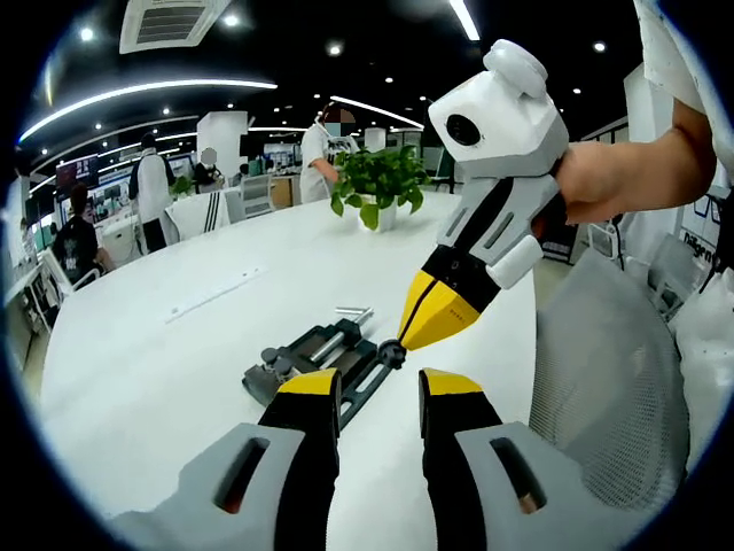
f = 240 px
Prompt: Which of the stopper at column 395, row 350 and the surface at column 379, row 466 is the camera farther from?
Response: the surface at column 379, row 466

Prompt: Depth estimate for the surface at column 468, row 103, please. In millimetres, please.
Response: 102 millimetres

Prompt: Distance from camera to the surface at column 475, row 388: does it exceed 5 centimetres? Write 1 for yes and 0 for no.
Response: 1

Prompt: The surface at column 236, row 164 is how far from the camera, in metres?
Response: 4.487 metres

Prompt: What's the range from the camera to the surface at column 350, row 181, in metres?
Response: 0.742 metres

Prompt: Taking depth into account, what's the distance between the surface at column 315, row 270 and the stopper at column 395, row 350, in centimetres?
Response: 43.9 centimetres

